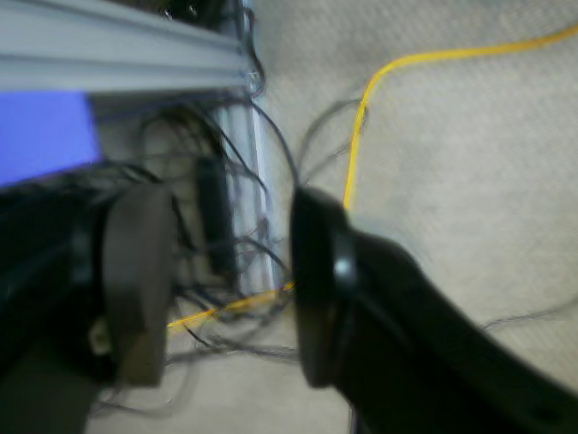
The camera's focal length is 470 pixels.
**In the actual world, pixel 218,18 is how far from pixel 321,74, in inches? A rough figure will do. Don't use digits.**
eight inches

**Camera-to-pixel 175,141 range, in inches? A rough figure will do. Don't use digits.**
thirty-two inches

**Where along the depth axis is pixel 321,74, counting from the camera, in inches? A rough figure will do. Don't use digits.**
thirty-one inches

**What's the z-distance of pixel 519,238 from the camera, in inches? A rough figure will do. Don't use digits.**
thirty-two inches

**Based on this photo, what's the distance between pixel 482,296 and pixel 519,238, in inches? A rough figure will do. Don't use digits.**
four inches

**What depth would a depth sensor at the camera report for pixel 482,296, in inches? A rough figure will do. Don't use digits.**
thirty-three inches

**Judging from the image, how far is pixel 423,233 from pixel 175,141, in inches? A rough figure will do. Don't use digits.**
eighteen inches

